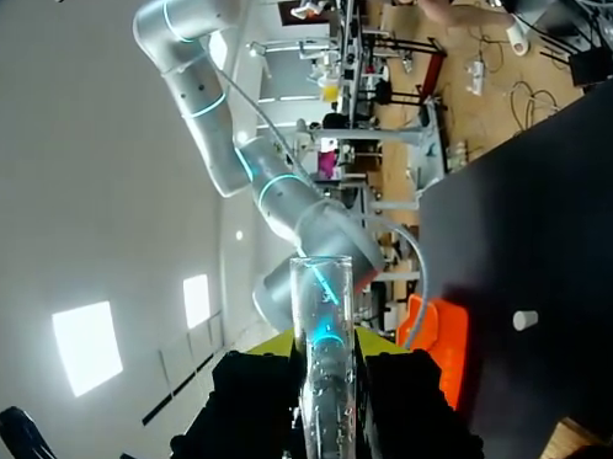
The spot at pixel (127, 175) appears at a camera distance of 1.85 m.
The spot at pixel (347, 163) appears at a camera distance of 4.70 m.
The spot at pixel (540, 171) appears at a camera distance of 0.20 m.
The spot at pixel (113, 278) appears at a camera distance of 1.66 m.
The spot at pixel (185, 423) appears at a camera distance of 2.14 m.
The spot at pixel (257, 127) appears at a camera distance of 5.67 m.
